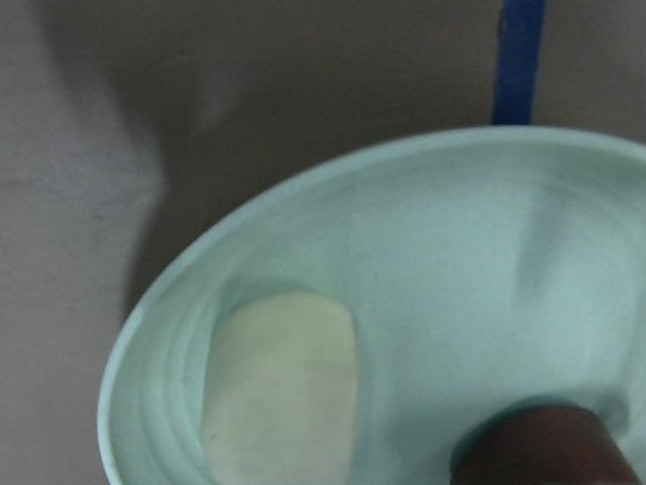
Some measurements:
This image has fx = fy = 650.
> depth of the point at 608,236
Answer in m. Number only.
0.189
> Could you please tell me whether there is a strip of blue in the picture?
Yes, there is a blue strip near the top right.
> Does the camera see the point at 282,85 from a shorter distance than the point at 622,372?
yes
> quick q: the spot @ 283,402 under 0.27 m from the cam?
yes
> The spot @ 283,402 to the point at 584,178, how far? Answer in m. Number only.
0.095
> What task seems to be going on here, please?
Handling an item in a bowl
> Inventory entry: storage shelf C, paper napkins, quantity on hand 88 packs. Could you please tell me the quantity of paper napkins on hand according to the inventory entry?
The entry lists 88 packs of paper napkins on hand.
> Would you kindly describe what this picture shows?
A pale green bowl on a greyish surface holds a rounded cream-coloured item, with a dark reddish-brown object at the lower right and a blue strip beyond the rim.
